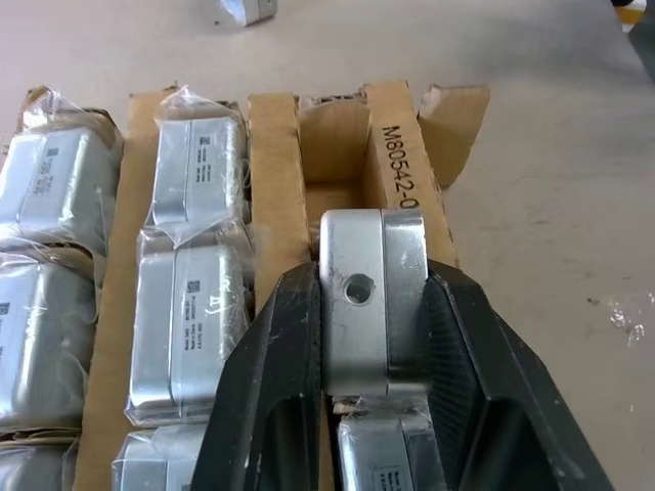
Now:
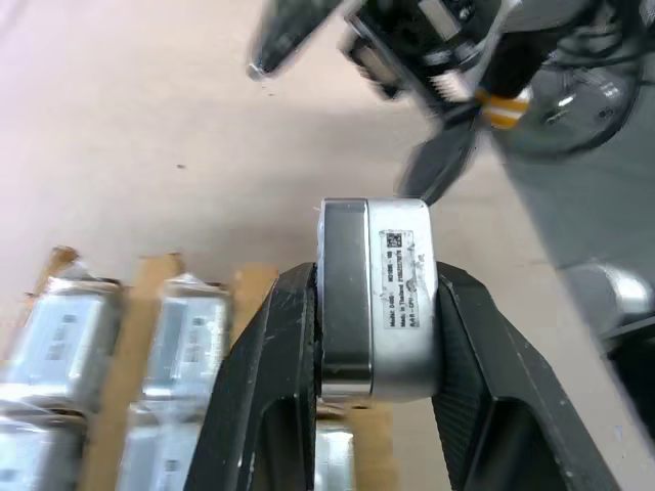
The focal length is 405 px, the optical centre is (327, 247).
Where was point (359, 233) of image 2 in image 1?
moved
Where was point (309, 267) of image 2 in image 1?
on the gripper
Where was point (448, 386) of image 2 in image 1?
on the gripper
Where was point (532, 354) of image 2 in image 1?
on the gripper
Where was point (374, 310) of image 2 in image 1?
moved
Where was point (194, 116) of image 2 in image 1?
out of view
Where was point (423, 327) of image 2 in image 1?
moved
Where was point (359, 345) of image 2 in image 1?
moved
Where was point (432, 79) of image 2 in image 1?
out of view
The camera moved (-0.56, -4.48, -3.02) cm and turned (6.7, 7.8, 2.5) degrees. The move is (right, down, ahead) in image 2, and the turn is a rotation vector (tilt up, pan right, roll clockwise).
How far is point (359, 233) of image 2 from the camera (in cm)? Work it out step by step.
Same point in image 1: it moved, so can't triangulate
Depth by eye ≈ 8.3 cm
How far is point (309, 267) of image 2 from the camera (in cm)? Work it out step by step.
Same point in image 1: it moves with the camera, so can't triangulate
Depth by eye ≈ 8.7 cm
